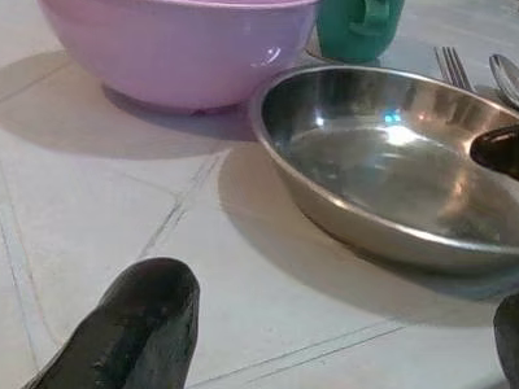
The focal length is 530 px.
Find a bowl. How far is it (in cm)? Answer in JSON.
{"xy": [181, 31], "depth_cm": 21.7}
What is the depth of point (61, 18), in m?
0.230
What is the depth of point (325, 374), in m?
0.165
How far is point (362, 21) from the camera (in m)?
0.339
